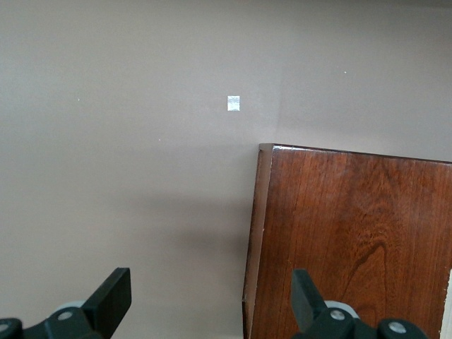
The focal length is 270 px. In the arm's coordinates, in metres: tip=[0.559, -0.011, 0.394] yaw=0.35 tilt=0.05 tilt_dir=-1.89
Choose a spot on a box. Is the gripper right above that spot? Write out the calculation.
Box: pixel (353, 233)
Where the gripper would land: (229, 178)
Gap right in the picture ≈ 0.169 m
Gap up in the picture ≈ -0.046 m
Picture right, in the arm's axes = (cos(yaw), sin(yaw)) = (cos(0.35), sin(0.35)) = (0.939, 0.343)
Picture up, in the arm's axes = (-sin(yaw), cos(yaw)) = (-0.343, 0.939)
Move = gap right * picture right + gap up * picture up = 0.169 * (0.939, 0.343) + (-0.046) * (-0.343, 0.939) = (0.174, 0.015) m
New position = tip + move = (0.559, -0.011) + (0.174, 0.015) = (0.733, 0.004) m
Length of the move = sqrt(0.174^2 + 0.015^2) = 0.175 m
Lined up (within 0.02 m)? 0.175 >= 0.02, so no
